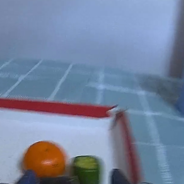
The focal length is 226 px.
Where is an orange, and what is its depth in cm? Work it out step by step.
Pixel: (44, 158)
Edge pixels: (22, 159), (66, 159)
Size in pixels = 66 - 22 = 44 px
Real size ≈ 4.4 cm
Distance = focal length * real size / size in pixels = 226 * 4.4 / 44 = 22.6 cm
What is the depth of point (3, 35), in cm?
125.0
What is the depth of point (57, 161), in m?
0.217
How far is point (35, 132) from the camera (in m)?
0.303
